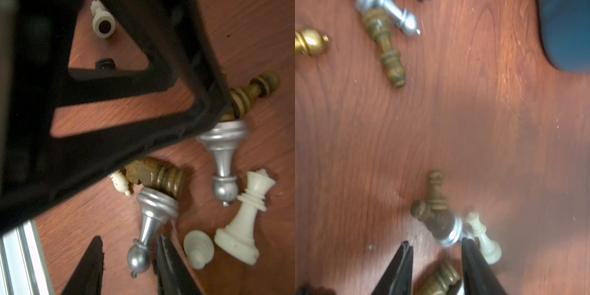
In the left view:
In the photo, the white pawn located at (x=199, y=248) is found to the right of the gripper.
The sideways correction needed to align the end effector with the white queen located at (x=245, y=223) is 53mm to the right.
